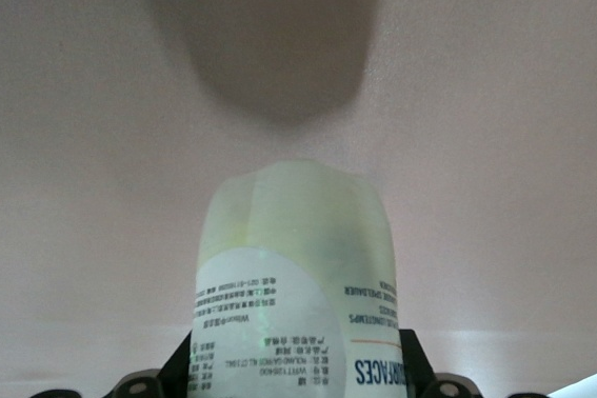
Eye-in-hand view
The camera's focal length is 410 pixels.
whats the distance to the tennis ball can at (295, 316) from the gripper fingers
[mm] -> 58 mm
